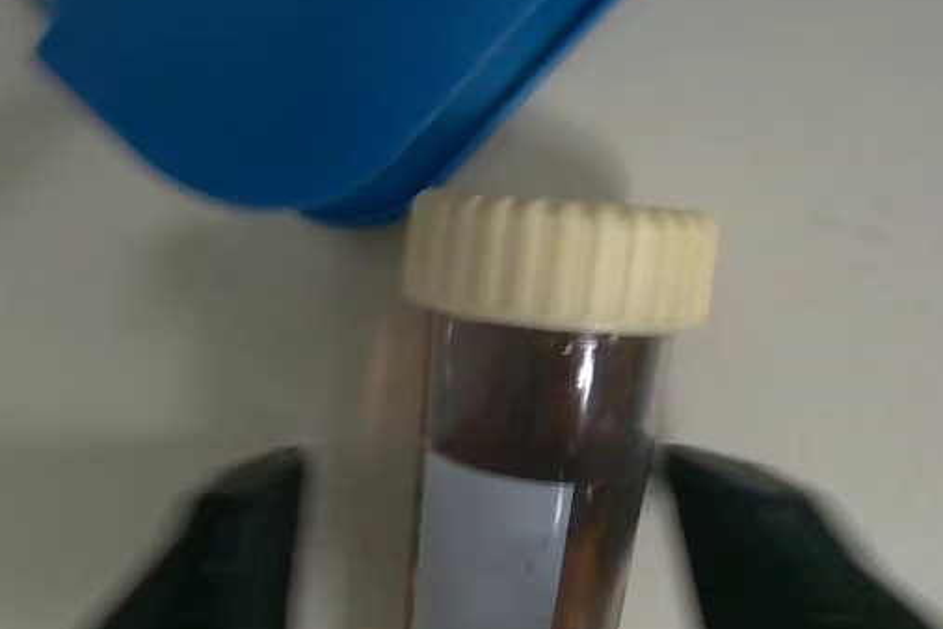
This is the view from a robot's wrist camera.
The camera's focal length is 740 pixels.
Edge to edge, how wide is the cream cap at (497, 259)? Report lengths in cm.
Looks like 1.3 cm.
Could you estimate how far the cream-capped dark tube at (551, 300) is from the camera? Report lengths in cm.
It's about 7.7 cm away.
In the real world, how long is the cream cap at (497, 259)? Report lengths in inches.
Maybe 1.4 in.
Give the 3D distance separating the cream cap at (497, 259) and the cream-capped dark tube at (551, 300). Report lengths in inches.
About 0.3 in.
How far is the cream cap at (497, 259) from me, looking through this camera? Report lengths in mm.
It's roughly 77 mm from the lens.
